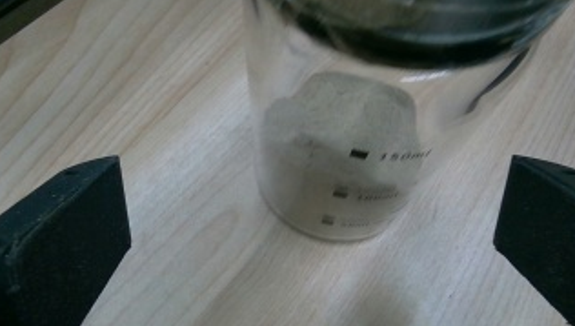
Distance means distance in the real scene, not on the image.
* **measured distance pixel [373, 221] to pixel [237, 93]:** 8 centimetres
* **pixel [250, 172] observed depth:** 15 centimetres
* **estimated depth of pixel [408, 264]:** 14 centimetres
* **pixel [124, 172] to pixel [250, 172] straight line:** 5 centimetres
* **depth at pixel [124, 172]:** 15 centimetres
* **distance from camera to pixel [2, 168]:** 14 centimetres
